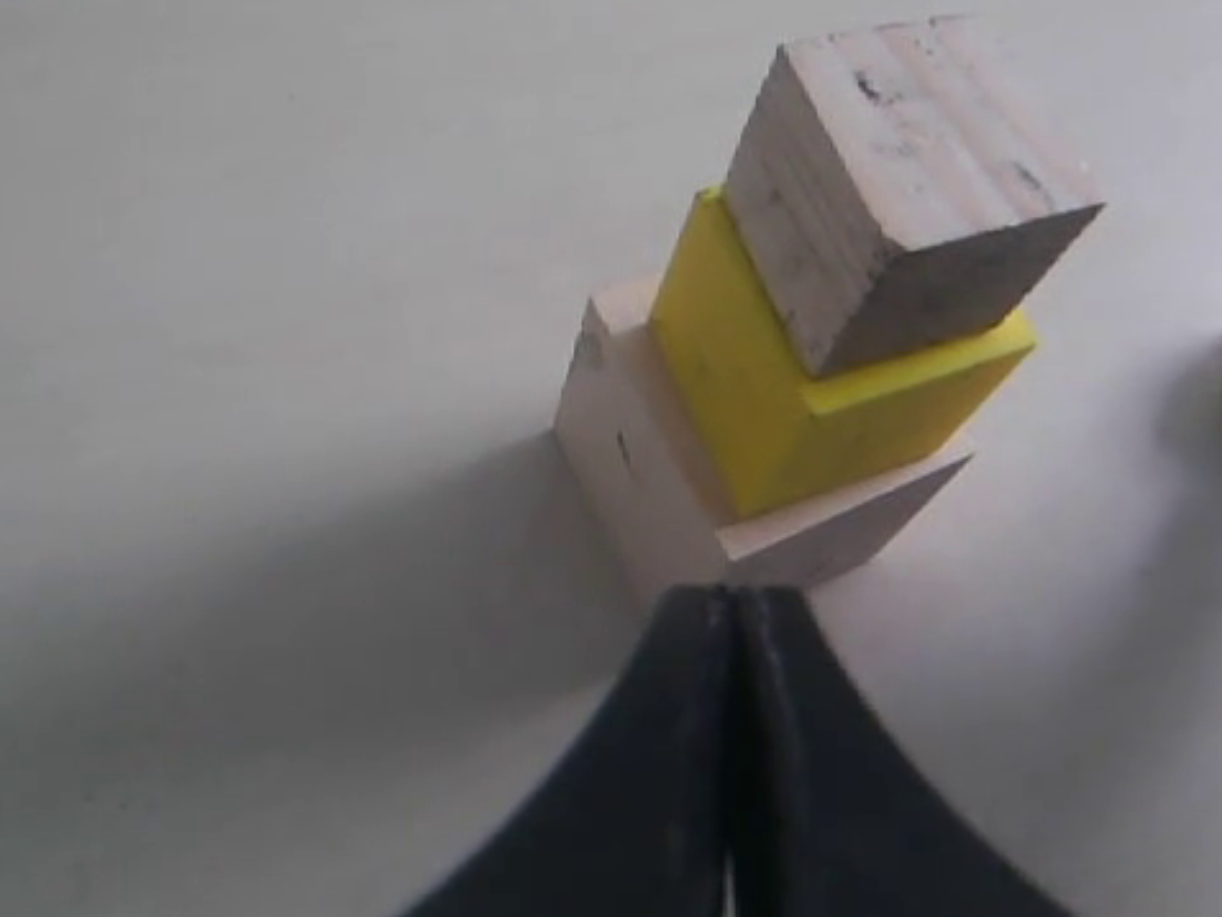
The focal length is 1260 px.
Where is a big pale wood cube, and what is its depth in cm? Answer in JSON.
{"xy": [903, 203], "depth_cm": 22.8}
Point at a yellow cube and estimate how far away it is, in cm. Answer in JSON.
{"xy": [790, 439], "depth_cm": 27.1}
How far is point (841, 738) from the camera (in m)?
0.088
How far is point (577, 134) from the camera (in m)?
0.466
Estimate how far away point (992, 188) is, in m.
0.235
